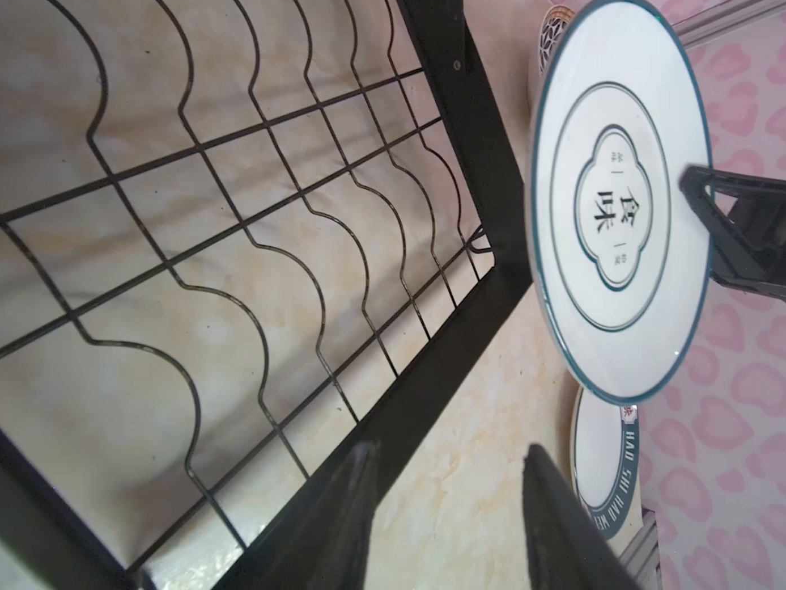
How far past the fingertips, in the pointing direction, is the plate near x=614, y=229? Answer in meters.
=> About 0.134 m.
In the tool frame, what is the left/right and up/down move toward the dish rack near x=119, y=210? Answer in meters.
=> Move 0.139 m left and 0.029 m up.
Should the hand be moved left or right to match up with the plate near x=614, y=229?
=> It's right for the plate near x=614, y=229.
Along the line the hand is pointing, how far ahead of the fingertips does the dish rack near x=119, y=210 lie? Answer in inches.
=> Something like 3.4 in.
